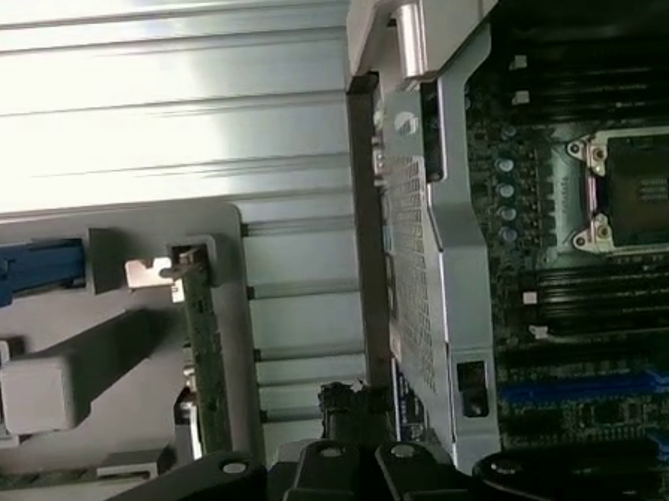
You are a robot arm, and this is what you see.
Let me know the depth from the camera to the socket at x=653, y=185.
355 millimetres
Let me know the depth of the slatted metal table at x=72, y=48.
358 millimetres
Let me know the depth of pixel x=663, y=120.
353 millimetres
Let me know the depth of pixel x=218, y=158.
365 millimetres
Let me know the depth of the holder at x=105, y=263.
341 millimetres
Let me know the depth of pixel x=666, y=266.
358 millimetres
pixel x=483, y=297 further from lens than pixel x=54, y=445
no
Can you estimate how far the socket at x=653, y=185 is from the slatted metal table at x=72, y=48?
366 millimetres
